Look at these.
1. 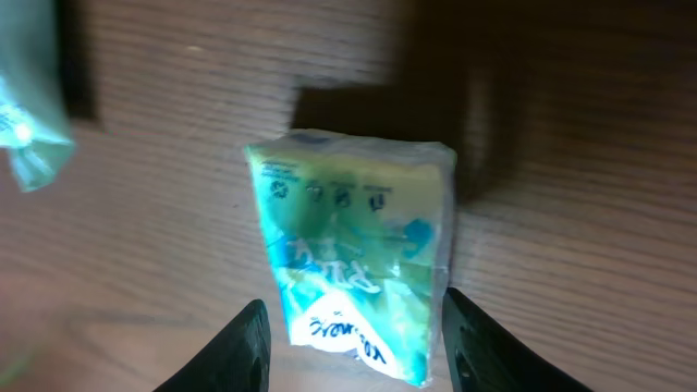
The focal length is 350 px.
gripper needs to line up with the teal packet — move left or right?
left

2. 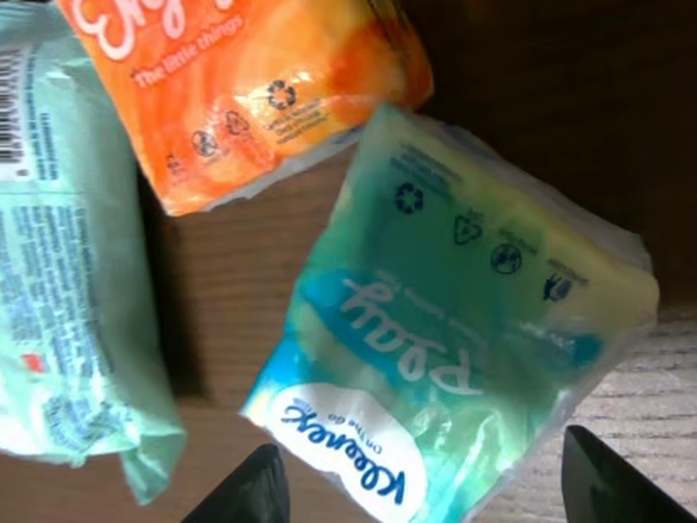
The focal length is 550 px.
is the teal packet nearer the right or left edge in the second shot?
left

